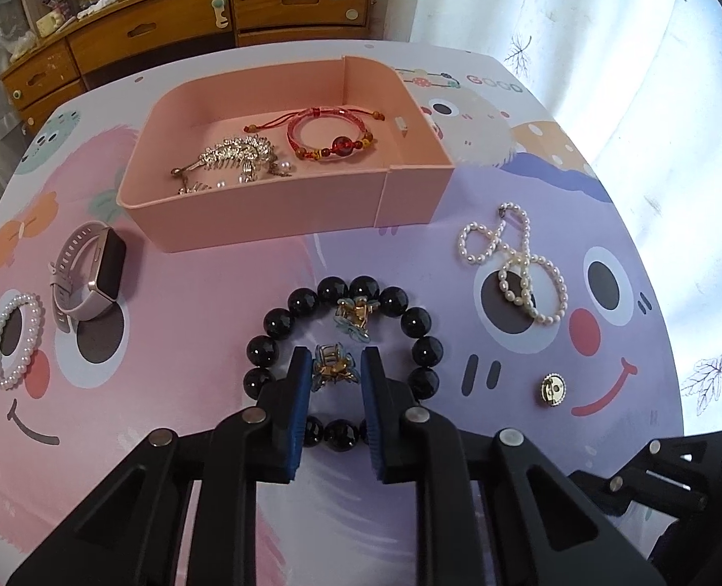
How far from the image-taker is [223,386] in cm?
13.8

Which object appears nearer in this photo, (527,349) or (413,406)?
(413,406)

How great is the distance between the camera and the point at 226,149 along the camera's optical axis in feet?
0.621

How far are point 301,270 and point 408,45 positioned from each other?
356 millimetres

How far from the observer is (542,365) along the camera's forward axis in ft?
0.524

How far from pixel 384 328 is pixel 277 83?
19.5 centimetres

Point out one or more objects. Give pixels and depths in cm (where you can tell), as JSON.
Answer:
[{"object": "pearl necklace", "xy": [515, 266]}, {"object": "table", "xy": [194, 277], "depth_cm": 15.8}, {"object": "pink box", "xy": [254, 206], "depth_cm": 14.4}, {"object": "watch", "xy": [90, 277], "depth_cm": 12.4}, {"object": "red bracelet", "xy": [333, 136]}, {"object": "black bead bracelet", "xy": [341, 435]}]

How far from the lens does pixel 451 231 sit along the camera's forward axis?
18.9 cm

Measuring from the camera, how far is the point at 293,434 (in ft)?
0.249

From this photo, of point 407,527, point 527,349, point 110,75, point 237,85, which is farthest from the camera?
point 110,75

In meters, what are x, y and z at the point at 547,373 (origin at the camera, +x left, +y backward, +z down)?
(-0.112, -0.158, 0.049)

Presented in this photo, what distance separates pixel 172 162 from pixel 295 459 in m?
0.209

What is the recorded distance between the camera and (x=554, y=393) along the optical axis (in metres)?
0.148

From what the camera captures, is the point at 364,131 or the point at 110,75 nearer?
the point at 364,131

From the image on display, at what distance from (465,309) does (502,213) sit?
0.080 meters

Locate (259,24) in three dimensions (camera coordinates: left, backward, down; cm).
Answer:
(23.8, -52.1, -65.9)

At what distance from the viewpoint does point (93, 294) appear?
124 millimetres

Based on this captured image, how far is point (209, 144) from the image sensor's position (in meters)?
0.197
